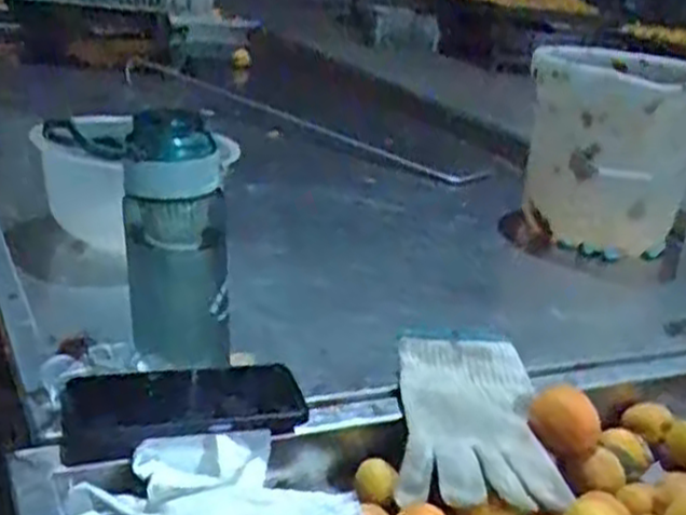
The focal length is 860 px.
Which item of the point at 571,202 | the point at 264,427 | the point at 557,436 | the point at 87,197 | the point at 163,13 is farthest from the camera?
the point at 163,13

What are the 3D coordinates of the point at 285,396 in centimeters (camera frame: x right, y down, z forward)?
(-4.2, 10.1, 62.1)

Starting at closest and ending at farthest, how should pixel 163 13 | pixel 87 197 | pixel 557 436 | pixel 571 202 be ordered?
1. pixel 557 436
2. pixel 87 197
3. pixel 571 202
4. pixel 163 13

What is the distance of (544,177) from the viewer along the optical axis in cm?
129.4

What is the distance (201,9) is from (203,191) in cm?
146.0

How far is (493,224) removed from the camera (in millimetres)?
1309

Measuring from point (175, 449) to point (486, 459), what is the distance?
0.232m

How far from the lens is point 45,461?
557mm

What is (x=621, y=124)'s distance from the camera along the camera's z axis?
1170 millimetres

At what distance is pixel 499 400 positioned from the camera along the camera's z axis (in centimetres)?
70.6

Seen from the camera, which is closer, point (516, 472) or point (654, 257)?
point (516, 472)

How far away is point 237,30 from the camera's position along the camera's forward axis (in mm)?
2205

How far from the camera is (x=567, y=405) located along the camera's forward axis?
691 mm

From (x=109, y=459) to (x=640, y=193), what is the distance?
2.923 ft

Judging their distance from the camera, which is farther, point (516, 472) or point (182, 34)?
point (182, 34)

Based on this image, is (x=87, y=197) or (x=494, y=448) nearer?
(x=494, y=448)

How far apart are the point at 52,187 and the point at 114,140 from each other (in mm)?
143

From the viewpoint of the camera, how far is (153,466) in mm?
571

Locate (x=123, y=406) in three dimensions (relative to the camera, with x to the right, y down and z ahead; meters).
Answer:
(-0.157, 0.106, 0.605)

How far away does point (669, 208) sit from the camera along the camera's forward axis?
4.071ft

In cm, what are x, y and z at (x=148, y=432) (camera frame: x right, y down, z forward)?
(-13.4, 12.0, 58.3)

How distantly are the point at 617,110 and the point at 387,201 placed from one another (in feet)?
1.080

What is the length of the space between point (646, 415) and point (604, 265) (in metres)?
0.522
